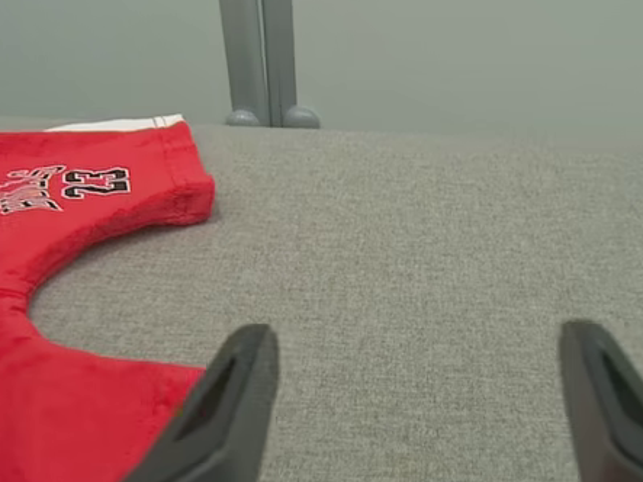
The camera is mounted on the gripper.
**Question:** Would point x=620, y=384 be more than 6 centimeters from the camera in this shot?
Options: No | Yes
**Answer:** Yes

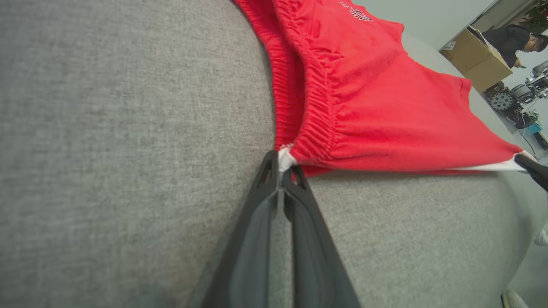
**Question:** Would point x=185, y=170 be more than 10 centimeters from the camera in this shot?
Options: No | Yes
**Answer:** No

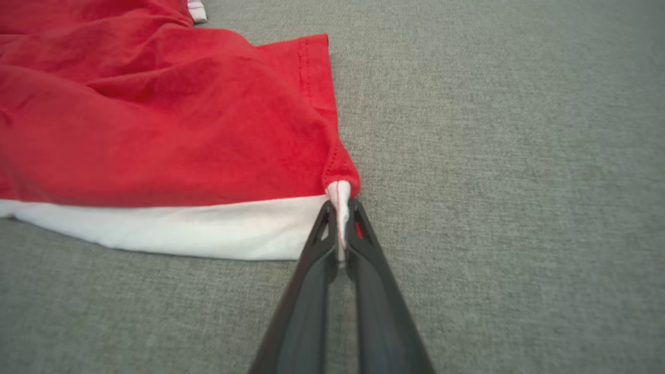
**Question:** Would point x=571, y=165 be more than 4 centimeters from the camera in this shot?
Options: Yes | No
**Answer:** Yes

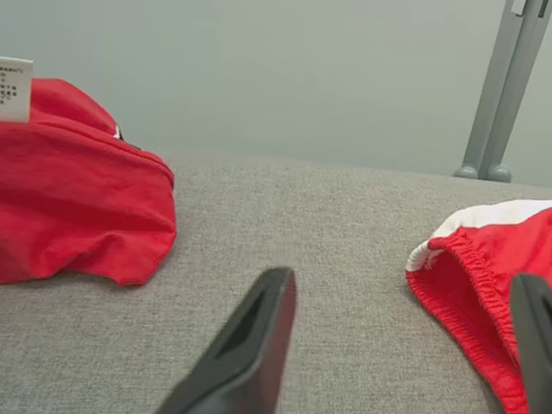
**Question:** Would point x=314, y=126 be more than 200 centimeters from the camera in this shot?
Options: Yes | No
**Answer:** No

